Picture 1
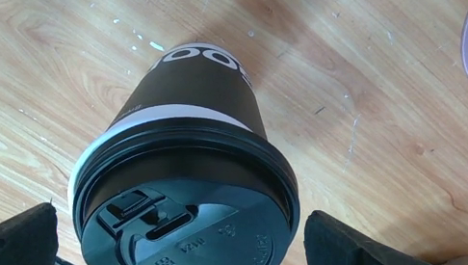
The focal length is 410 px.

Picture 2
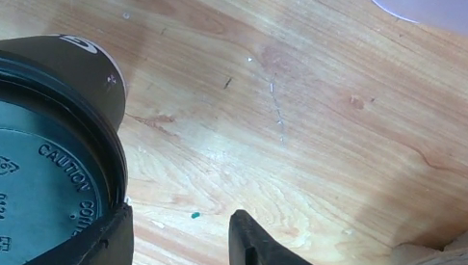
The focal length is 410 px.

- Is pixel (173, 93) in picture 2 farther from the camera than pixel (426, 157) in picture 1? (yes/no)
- No
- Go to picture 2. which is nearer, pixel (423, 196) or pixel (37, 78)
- Pixel (37, 78)
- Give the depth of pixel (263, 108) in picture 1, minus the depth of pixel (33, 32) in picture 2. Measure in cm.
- 4.2 cm
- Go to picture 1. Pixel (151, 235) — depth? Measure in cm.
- Approximately 14.4 cm
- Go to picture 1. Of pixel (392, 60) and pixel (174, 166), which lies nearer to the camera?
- Pixel (174, 166)
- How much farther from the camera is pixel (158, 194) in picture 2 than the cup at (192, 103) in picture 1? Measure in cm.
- 10.4 cm
